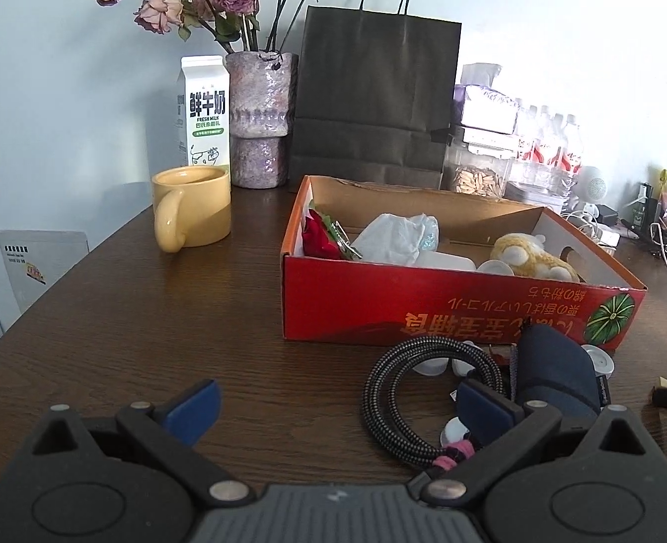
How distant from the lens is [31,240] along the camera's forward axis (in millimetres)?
816

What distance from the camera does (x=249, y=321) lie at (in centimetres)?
29.9

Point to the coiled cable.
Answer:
[420, 397]

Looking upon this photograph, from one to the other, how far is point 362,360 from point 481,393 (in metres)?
0.157

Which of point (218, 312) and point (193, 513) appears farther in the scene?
point (218, 312)

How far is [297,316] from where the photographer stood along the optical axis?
0.265 m

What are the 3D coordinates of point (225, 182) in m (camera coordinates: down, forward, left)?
(-0.104, 0.412, 0.125)

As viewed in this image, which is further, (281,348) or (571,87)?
(571,87)

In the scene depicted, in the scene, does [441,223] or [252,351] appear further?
[441,223]

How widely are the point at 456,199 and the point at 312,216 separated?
0.734 feet

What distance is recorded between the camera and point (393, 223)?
1.179 feet

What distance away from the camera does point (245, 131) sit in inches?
22.59

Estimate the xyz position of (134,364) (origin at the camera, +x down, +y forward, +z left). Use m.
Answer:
(0.067, 0.239, 0.147)

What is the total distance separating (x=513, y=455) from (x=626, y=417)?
3.8cm

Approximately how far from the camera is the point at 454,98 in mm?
543

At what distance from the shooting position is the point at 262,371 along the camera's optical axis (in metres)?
0.248

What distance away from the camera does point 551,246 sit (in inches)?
16.67

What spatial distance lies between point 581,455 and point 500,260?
0.315m
